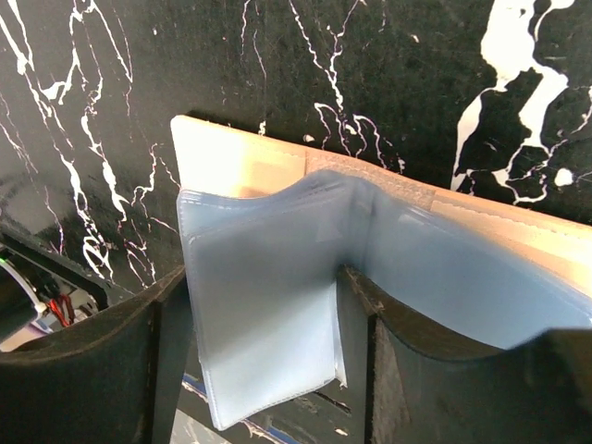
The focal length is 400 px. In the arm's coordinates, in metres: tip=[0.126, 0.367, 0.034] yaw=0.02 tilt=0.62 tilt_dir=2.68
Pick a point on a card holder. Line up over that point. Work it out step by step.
Card holder: at (267, 245)
Where the gripper would land: (265, 273)
Offset right in the picture ≈ 0.012 m
Offset up in the picture ≈ 0.027 m
Picture right, in the arm's axes = (cos(yaw), sin(yaw)) = (cos(0.02), sin(0.02)) = (1.000, 0.020)
Picture up, in the arm's axes = (-sin(yaw), cos(yaw)) = (-0.020, 1.000)
Move = offset right * picture right + offset up * picture up = 0.012 * (1.000, 0.020) + 0.027 * (-0.020, 1.000) = (0.011, 0.027) m
Goal = tip + move = (0.126, 0.367) + (0.011, 0.027) = (0.137, 0.394) m
Length of the move = sqrt(0.011^2 + 0.027^2) = 0.029 m
Lined up before moving (within 0.02 m)? 0.029 >= 0.02, so no
